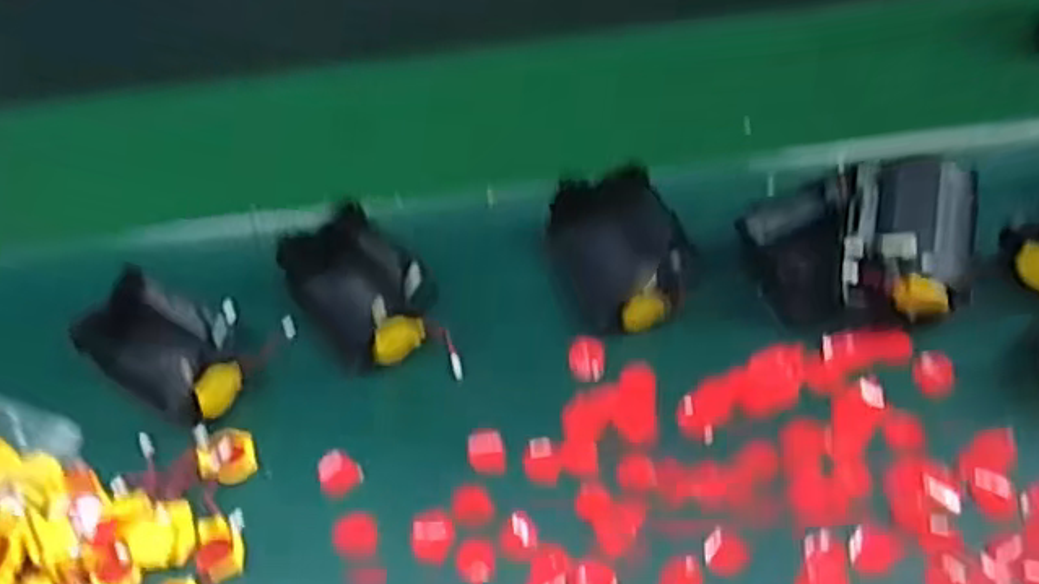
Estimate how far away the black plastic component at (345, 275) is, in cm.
42.4
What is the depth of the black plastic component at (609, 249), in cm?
42.6
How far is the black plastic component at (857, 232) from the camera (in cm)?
40.8
